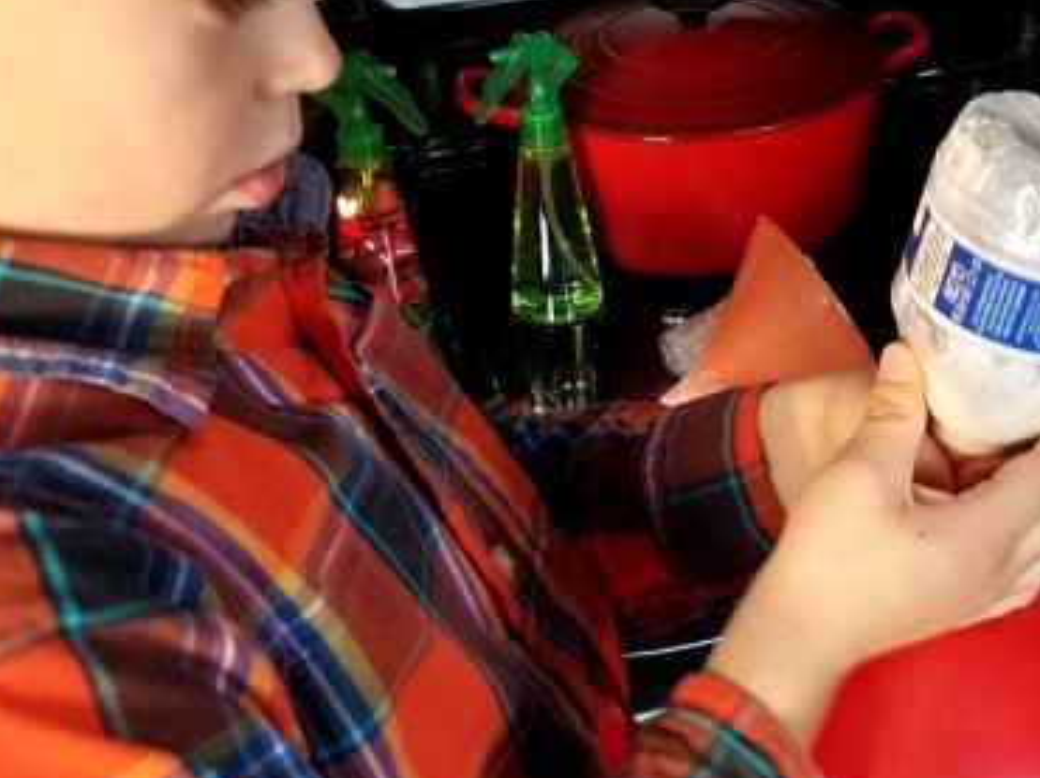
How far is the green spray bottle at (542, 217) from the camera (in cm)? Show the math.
Endpoints: (518, 33), (566, 407)
Real size ≈ 21.0 cm
Size in pixels = √((566 − 518)² + (407 − 33)²) = 377 px
Focal length ≈ 2170 px
Distance = focal length × real size ÷ size in pixels = 2170 × 21.0 ÷ 377 = 120.9 cm
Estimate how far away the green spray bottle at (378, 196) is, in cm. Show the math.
Endpoints: (378, 60), (408, 323)
Real size ≈ 15.1 cm
Size in pixels = √((408 − 378)² + (323 − 60)²) = 265 px
Distance = focal length × real size ÷ size in pixels = 2170 × 15.1 ÷ 265 = 123.6 cm
